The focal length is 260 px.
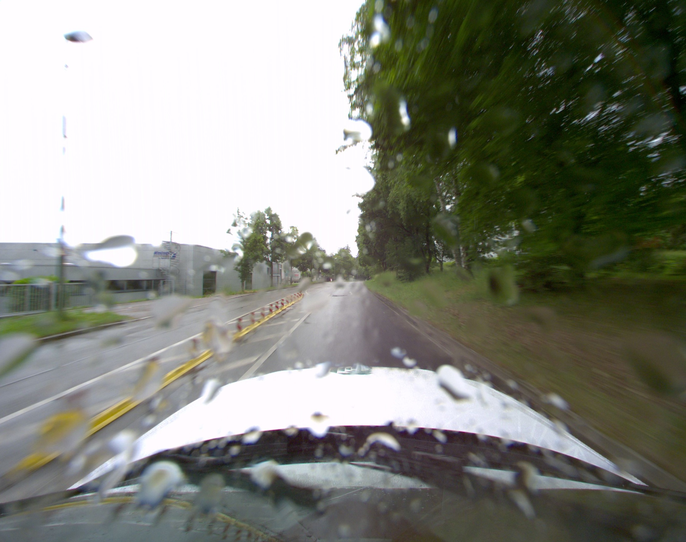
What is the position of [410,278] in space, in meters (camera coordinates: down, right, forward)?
(0.74, 5.32, 21.76)

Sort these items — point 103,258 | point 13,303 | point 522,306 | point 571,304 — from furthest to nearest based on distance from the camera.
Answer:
point 103,258 > point 13,303 > point 522,306 > point 571,304

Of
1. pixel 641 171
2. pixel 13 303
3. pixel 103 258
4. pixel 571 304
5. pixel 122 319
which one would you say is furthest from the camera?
pixel 103 258

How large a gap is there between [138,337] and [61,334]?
1.91 meters

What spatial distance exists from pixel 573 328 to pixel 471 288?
7125 millimetres

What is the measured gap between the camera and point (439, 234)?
25.6 m

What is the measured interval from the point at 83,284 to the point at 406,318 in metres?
21.8

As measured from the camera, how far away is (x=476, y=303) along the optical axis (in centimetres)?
838

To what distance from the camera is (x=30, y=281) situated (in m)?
15.4

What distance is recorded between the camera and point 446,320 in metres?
6.96

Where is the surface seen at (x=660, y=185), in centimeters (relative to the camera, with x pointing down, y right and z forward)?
(-156, 586, 481)

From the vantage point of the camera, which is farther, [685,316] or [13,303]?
[13,303]

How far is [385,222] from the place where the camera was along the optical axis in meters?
23.8

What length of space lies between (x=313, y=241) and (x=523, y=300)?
43.4 m

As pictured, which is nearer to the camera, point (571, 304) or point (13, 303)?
point (571, 304)

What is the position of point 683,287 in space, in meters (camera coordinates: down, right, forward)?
(0.45, 8.39, 6.42)

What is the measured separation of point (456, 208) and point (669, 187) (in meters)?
3.91

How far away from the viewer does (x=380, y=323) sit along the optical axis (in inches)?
307

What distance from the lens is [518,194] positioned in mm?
6576

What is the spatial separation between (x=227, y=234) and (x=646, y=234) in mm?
23775

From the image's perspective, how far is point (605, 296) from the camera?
641 cm

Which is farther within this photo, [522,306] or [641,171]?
[522,306]

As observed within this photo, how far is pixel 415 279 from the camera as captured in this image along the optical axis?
66.6 feet
